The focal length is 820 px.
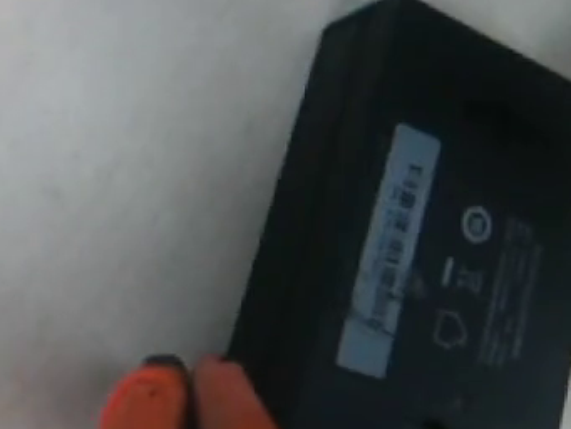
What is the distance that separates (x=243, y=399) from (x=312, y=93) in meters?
0.07

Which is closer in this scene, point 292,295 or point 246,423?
point 246,423

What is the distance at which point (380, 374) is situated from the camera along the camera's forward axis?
12.8 centimetres

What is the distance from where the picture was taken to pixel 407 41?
0.14 metres

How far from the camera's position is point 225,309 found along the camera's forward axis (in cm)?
14.3

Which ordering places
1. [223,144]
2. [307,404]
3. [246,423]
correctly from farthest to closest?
1. [223,144]
2. [307,404]
3. [246,423]

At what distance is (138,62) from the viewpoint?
0.452 feet

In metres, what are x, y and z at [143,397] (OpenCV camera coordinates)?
(-0.017, 0.022, 0.099)

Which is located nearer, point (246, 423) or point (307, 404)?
point (246, 423)

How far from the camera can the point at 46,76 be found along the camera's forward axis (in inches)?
5.11

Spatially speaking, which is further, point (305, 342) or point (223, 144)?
point (223, 144)

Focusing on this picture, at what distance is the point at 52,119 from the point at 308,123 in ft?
0.15

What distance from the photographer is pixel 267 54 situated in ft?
0.49

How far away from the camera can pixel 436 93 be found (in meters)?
0.14

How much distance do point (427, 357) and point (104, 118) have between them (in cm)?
6.4

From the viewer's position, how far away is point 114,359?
0.13 metres

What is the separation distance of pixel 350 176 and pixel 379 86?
1.5 centimetres

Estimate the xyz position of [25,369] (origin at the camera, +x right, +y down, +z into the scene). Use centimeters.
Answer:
(-4.0, 2.4, 12.5)

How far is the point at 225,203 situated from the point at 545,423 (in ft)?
0.21

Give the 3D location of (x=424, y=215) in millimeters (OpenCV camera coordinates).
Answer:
(22, 0, 134)

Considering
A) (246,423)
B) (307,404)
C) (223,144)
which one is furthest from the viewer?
(223,144)

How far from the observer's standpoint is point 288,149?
0.15 m
